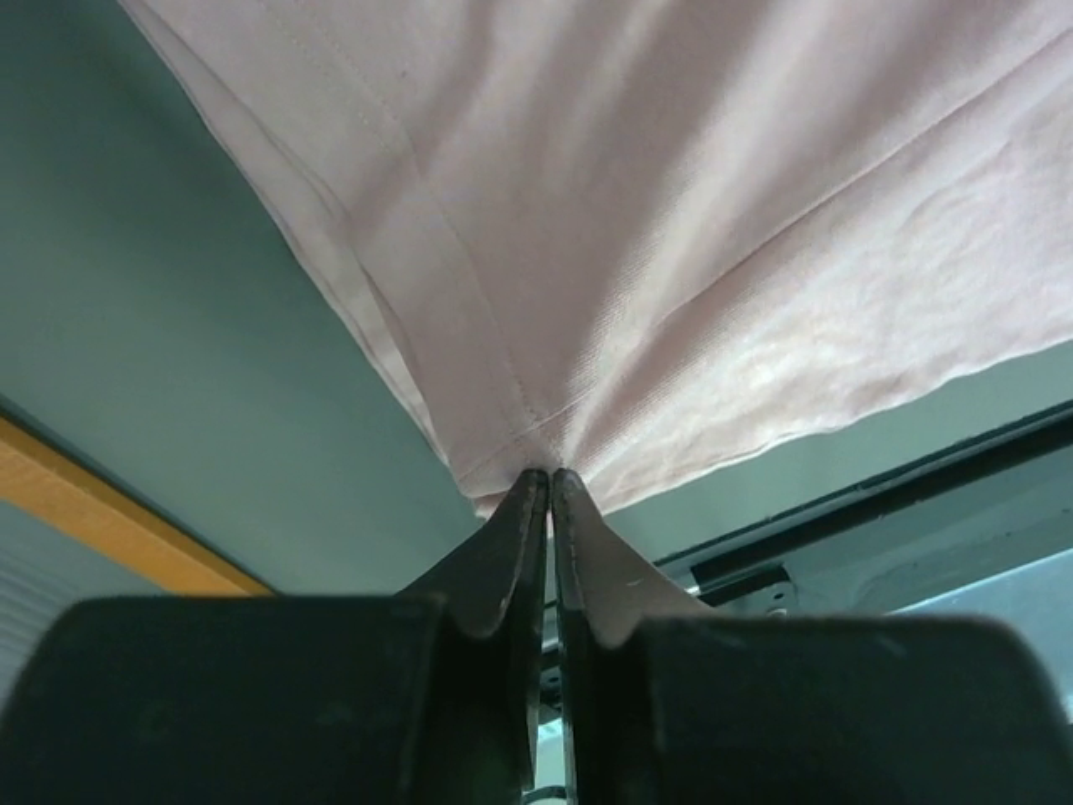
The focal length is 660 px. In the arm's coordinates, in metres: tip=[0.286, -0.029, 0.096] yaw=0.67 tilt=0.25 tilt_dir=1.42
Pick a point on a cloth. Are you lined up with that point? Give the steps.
Cloth: at (639, 244)
Spot straight below the gripper: (511, 331)
Offset right in the picture: about 0.041 m
Offset up in the picture: about 0.021 m
Picture right, in the arm's axes = (cos(yaw), sin(yaw)) = (cos(0.67), sin(0.67)) = (0.784, 0.621)
Picture up, in the arm's axes = (-sin(yaw), cos(yaw)) = (-0.621, 0.784)
Move = offset right * picture right + offset up * picture up = 0.041 * (0.784, 0.621) + 0.021 * (-0.621, 0.784) = (0.019, 0.042) m
Target = tip + move = (0.286, -0.029) + (0.019, 0.042) = (0.305, 0.013) m
Length of the move = sqrt(0.019^2 + 0.042^2) = 0.046 m
Lined up (within 0.02 m)? 0.046 >= 0.02, so no
